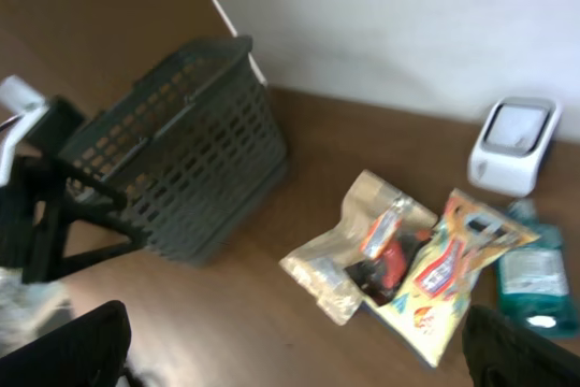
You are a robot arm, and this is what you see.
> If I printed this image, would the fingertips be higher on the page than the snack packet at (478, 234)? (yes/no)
No.
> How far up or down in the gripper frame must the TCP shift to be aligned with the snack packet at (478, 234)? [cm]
15.6 down
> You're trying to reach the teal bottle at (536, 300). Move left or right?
right
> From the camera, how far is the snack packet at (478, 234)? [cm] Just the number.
43.1
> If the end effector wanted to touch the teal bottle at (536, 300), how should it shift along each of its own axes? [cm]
27.2 right, then 20.3 down, then 23.6 forward
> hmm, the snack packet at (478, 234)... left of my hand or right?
right
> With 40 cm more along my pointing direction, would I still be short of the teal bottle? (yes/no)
No.
